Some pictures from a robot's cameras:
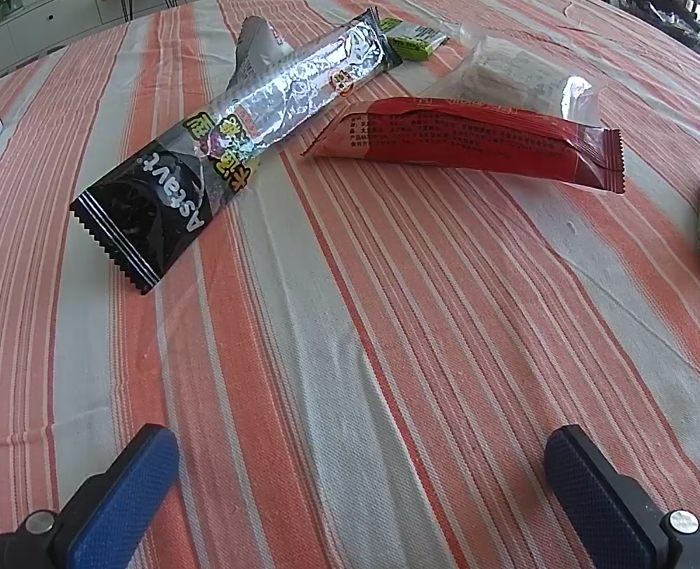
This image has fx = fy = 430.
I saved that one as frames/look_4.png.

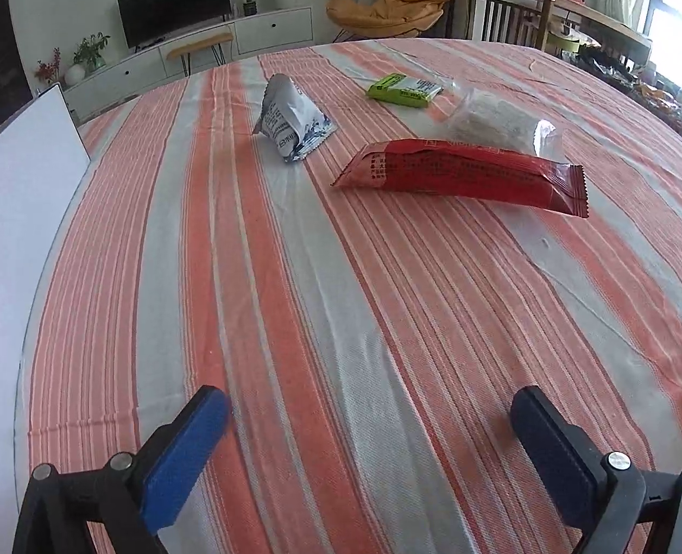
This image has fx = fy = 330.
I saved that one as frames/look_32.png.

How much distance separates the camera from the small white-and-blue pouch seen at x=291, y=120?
19.9cm

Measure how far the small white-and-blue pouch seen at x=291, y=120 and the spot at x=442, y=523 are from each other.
22.4cm

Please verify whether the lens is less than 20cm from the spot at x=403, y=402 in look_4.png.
yep

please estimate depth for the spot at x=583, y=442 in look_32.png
6.4cm

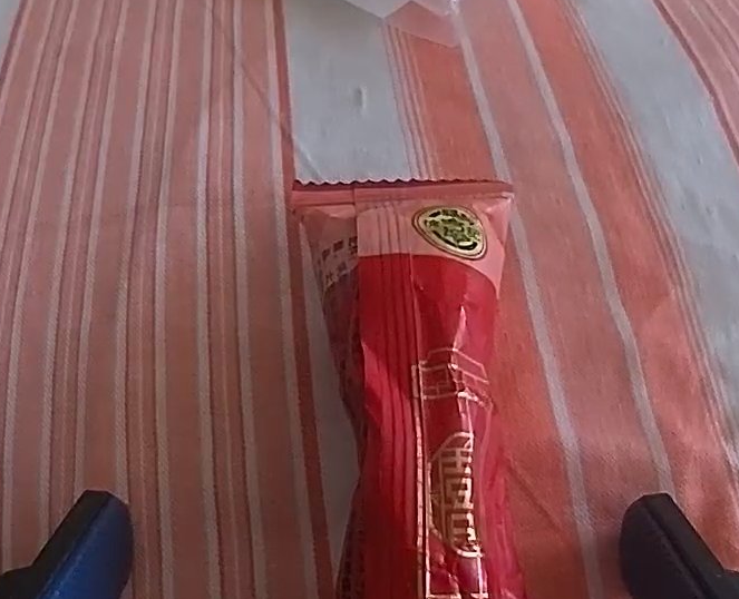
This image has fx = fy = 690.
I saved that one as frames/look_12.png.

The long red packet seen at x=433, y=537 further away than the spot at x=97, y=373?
nope

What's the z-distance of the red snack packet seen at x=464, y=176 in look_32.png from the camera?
15.4cm

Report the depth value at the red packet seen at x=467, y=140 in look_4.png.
16.2cm

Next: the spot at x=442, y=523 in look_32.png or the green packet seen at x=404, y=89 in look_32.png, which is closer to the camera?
the spot at x=442, y=523 in look_32.png

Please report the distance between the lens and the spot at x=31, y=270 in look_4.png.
15.7cm

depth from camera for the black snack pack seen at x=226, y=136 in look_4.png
16.5cm

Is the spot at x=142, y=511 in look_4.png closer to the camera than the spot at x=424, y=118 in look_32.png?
yep

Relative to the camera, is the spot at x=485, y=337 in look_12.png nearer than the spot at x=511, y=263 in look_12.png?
yep

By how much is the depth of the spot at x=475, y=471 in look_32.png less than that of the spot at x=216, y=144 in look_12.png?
6.4cm

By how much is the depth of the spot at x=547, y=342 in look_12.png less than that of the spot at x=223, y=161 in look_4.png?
3.4cm

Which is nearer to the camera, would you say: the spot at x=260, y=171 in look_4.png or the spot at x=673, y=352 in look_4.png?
the spot at x=673, y=352 in look_4.png

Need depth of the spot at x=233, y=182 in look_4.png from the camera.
17.2cm

